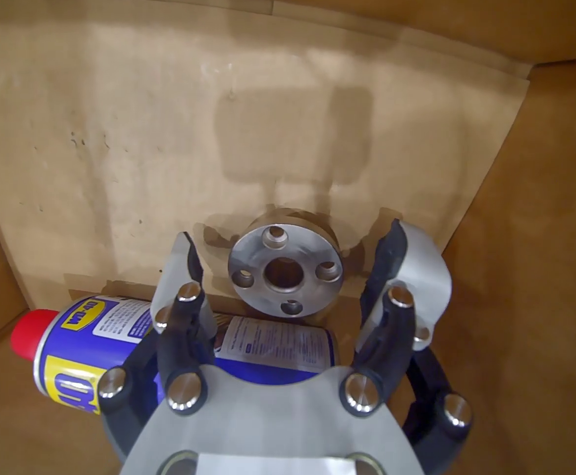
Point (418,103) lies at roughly 10.3 cm from the camera.
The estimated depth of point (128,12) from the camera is 9.0 cm.
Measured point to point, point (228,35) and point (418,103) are 9.0 cm apart.
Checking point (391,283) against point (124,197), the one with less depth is point (391,283).
